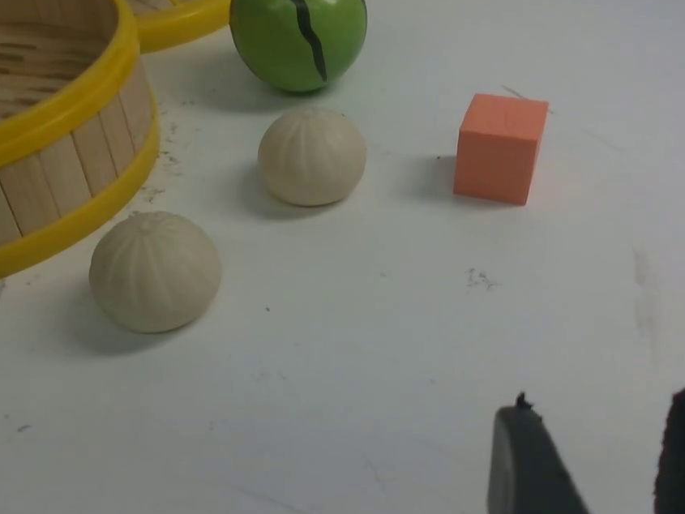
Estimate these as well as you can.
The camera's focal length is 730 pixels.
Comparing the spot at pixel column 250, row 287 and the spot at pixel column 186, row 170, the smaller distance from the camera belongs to the spot at pixel column 250, row 287.
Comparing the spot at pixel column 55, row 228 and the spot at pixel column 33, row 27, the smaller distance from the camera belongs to the spot at pixel column 55, row 228.
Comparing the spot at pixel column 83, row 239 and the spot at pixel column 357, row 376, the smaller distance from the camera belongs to the spot at pixel column 357, row 376.
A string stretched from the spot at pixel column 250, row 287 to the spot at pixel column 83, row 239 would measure 8.7 centimeters.
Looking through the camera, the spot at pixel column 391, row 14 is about 49.5 centimeters away.
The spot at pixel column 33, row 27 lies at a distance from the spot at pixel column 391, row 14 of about 22.4 centimeters.
